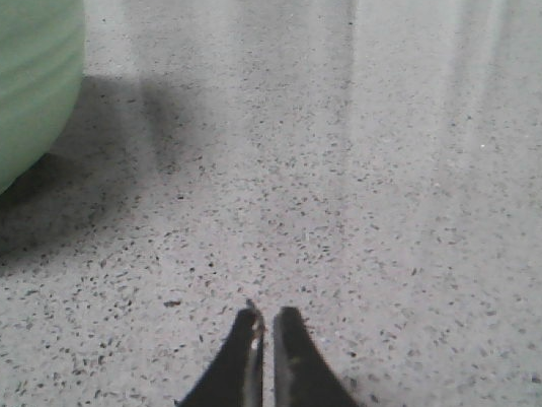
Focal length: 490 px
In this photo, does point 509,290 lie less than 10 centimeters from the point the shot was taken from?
No

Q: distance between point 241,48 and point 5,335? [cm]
It comes to 28.2 centimeters.

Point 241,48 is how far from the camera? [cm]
I'd say 38.7 centimeters.

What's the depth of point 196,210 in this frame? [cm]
About 22.1 centimeters from the camera.

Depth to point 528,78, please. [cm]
Roughly 31.3 centimeters.

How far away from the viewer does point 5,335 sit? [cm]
It's 16.9 centimeters away.

